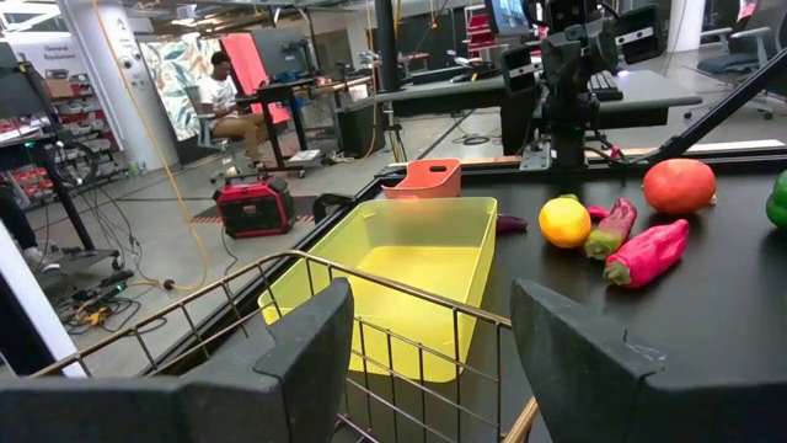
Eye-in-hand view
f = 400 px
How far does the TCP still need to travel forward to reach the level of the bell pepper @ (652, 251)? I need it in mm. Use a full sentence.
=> Only counting the approach direction, the bell pepper @ (652, 251) is forward of the fingertip plane by 267 mm.
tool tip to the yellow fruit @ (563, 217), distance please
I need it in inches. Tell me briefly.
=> The yellow fruit @ (563, 217) sits 16 in from the gripper's fingertips.
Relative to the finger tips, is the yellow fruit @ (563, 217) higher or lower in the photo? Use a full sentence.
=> The yellow fruit @ (563, 217) is higher in the photo.
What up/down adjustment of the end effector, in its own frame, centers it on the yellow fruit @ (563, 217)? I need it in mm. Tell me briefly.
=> Move the gripper 93 mm down.
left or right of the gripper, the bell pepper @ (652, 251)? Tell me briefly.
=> The bell pepper @ (652, 251) is positioned to the gripper's right.
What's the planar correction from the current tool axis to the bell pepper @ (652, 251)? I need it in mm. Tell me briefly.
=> Move the gripper 244 mm right and 104 mm down.
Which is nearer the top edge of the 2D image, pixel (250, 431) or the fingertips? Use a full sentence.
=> The fingertips are closer to the top edge than pixel (250, 431).
